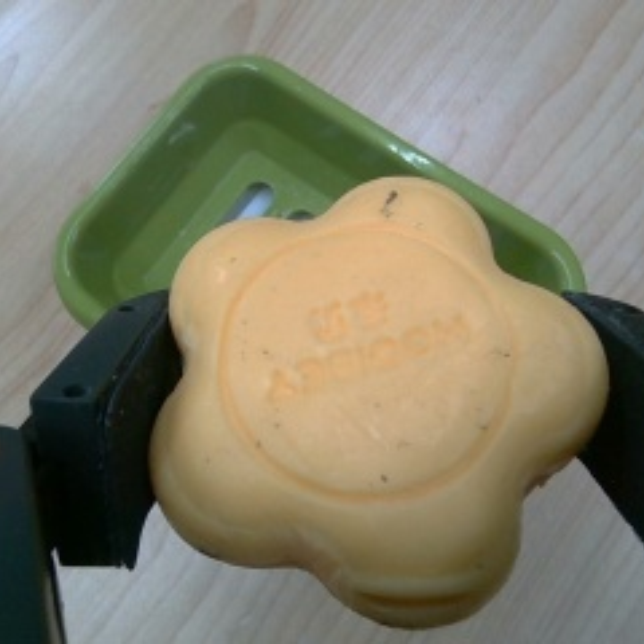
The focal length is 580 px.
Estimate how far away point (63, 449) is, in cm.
6.3
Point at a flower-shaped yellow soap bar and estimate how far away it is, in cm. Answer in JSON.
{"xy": [390, 395], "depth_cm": 5.8}
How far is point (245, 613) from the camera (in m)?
0.17
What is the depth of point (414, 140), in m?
0.19
